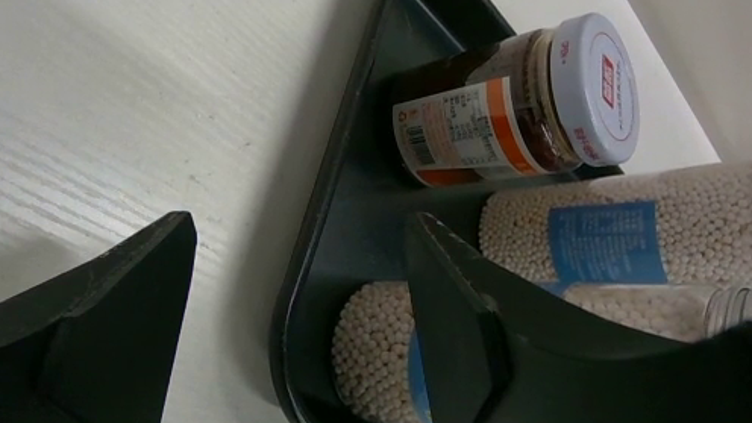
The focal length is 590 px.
The camera sees the banded bottle at (x=381, y=357) at a depth of 22 centimeters.
Along where the gripper points, the separation between its tips and the dark jar at (x=510, y=106) is 8 centimeters.
The banded bottle at (x=381, y=357) lies to the gripper's right.
In the photo, the dark jar at (x=510, y=106) is found to the right of the gripper.
